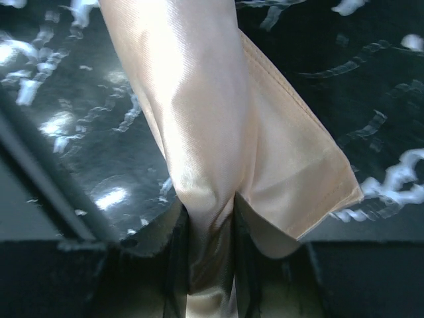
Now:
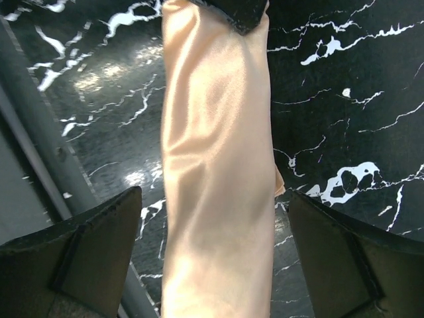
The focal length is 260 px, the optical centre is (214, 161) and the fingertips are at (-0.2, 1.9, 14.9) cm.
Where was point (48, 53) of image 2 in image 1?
[17, 60]
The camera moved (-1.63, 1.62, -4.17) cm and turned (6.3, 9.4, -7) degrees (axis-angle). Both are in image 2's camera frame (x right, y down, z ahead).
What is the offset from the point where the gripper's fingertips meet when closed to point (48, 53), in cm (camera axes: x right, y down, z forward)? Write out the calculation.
Same point in image 1: (17, 60)
Lens distortion: small
Without the rotation = (17, 60) rotated by (-6.3, -9.4, 7) degrees = (-34, 51)
Parallax in x = -34 - 48 = -82 px
Pixels from centre = -34 - 214 = -248 px
Depth = (focal length * move right - pixels from centre * move ahead) / parallax = (260 * (-1.63) - (-248) * (-4.17)) / (-82) = (-423.8 - 1034.16) / (-82) = -1457.96 / (-82) = 17.8 cm
Right of the camera ~ -11.6 cm
Down from the camera ~ -7.4 cm
Offset = (right, down, depth) - fingertips = (-11.6, -7.4, 17.8) - (-0.2, 1.9, 14.9) = (-11.4, -9.3, 2.9) cm
Is that point where the fingertips would close? no
